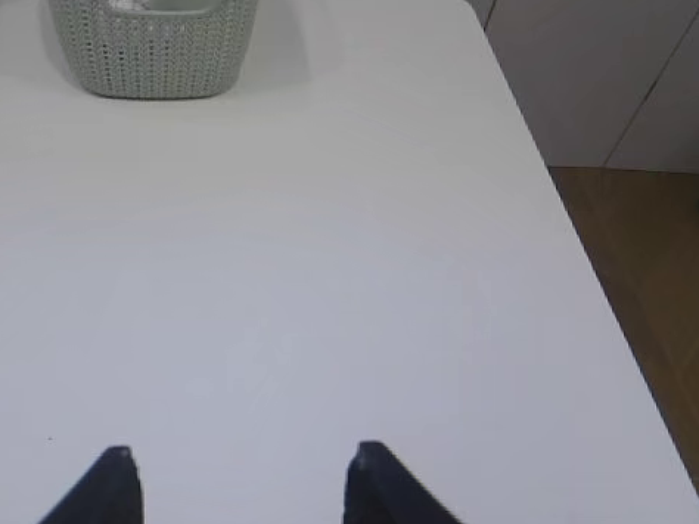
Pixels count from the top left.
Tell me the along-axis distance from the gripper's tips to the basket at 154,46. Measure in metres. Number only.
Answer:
0.431
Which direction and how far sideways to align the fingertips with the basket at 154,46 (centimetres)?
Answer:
5.1 left
